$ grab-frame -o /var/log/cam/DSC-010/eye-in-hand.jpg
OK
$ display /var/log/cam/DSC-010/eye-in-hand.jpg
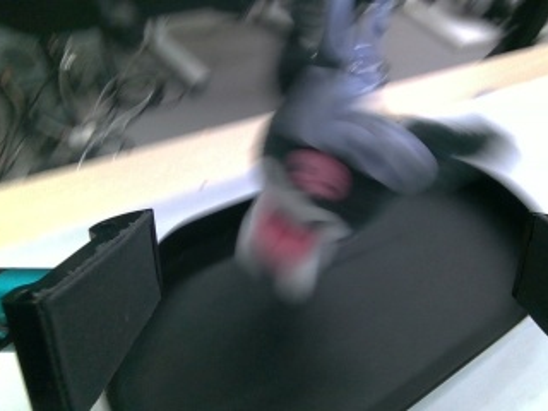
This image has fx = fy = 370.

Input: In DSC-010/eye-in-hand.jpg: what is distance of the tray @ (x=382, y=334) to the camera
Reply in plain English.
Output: It's 22.5 cm away.
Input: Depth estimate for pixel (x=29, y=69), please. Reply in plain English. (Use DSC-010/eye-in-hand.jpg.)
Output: 113.0 cm, roughly.
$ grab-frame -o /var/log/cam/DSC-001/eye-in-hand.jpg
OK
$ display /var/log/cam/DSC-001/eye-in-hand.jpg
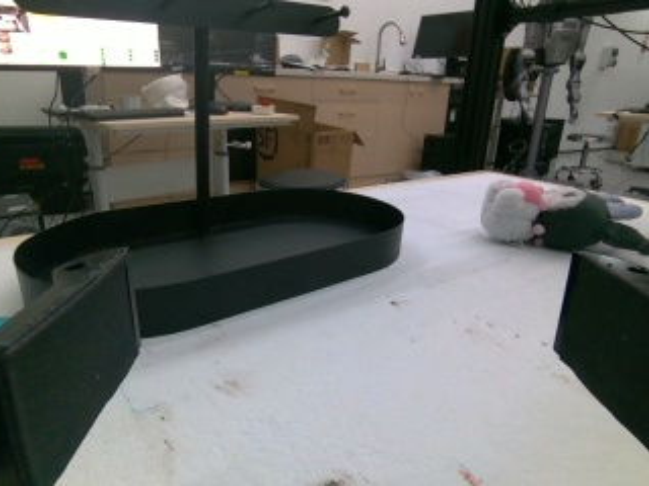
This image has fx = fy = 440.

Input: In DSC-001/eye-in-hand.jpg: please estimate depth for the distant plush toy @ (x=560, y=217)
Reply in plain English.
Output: 38.8 cm from the camera.
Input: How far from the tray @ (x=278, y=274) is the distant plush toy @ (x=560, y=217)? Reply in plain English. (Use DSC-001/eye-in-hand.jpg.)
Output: roughly 26.2 cm
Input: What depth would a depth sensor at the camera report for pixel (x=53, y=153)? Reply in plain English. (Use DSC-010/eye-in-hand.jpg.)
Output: 121.8 cm or so.
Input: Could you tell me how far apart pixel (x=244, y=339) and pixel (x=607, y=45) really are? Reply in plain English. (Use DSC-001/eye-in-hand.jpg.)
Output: About 574.6 cm.
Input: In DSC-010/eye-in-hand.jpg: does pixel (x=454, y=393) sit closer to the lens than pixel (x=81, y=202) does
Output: yes
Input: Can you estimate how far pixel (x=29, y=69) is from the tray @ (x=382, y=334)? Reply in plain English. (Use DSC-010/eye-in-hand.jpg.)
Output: That's roughly 128.9 cm.
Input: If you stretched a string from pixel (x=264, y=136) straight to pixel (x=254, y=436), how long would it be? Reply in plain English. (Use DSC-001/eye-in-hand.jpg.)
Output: Around 254.8 cm.
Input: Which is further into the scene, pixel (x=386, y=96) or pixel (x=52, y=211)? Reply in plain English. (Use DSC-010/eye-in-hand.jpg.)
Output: That would be pixel (x=386, y=96).
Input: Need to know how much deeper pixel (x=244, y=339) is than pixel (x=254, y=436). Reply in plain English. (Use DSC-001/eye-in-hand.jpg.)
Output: Approximately 6.4 cm.
